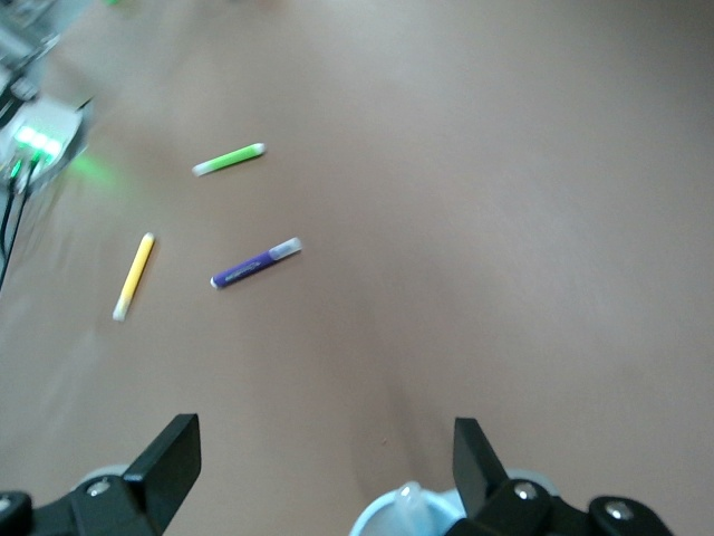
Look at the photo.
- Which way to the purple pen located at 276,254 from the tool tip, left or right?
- left
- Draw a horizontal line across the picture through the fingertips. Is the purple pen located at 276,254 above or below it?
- above
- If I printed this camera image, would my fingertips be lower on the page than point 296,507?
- no
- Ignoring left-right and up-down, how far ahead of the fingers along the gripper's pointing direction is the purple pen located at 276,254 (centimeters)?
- 34.3 cm
